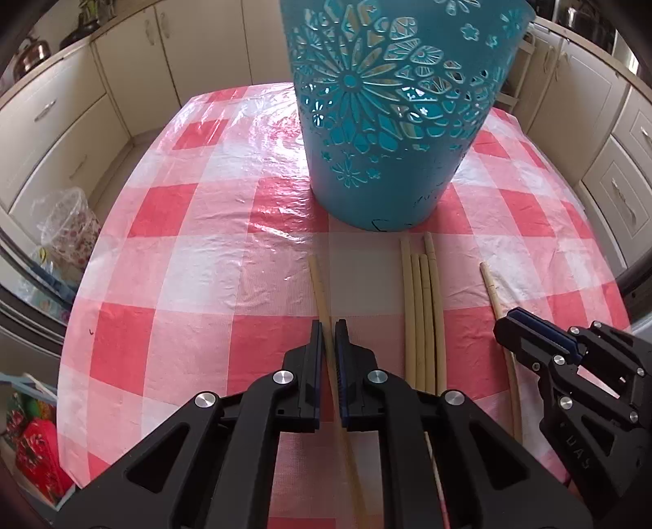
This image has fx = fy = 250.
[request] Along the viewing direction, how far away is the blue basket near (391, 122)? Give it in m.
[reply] 0.090
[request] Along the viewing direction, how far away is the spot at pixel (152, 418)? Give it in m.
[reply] 0.096
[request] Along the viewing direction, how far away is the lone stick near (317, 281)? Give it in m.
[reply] 0.145
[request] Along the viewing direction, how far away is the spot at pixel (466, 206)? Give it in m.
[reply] 0.179
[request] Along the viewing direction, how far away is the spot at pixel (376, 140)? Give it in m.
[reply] 0.100
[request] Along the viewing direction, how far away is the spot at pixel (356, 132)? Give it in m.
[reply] 0.101
